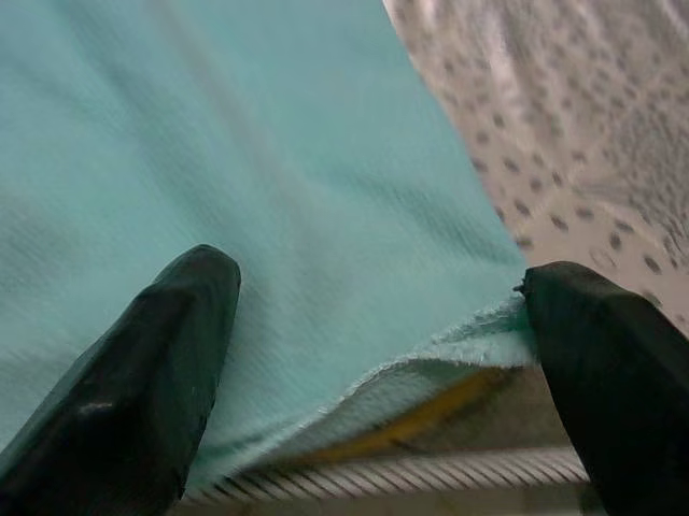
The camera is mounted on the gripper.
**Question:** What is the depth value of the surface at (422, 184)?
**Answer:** 12.9 centimetres.

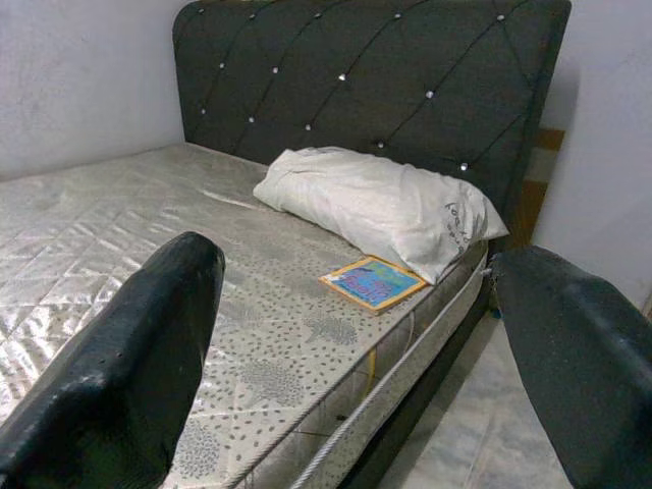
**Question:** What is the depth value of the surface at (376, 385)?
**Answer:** 70.8 centimetres.

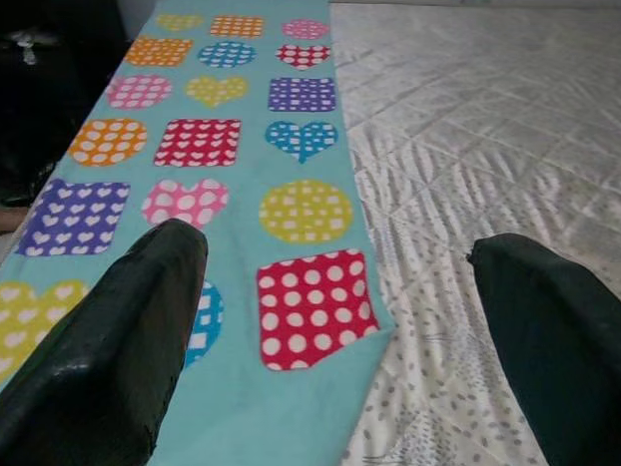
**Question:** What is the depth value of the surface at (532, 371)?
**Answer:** 7.9 centimetres.

